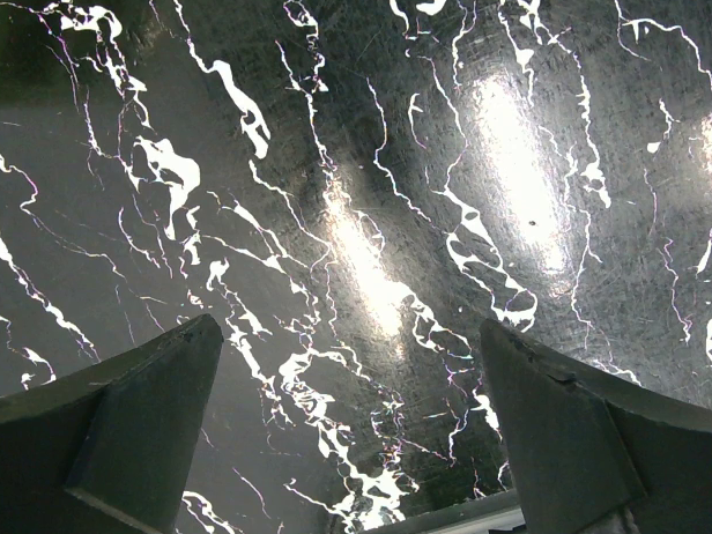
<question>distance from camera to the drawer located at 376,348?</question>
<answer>I don't see any drawer in this image.</answer>
<question>Where in the image do you see the desk, and how far from the camera (in inches)?</question>
<answer>505,161, 9.3 in</answer>
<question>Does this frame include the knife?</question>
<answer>no</answer>
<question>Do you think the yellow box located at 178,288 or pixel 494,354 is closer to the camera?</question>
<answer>I don't see a yellow box.</answer>
